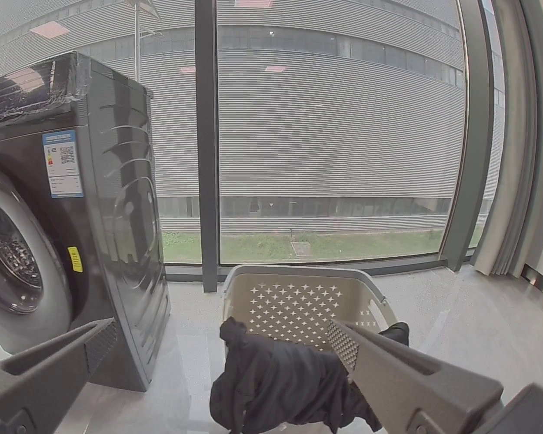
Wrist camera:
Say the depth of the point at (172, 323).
76.6 centimeters, roughly.
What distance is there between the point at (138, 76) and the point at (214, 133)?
Looks like 44.0 centimeters.
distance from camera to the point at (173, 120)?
Roughly 82.2 centimeters.
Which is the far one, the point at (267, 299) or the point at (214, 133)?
I think the point at (214, 133).
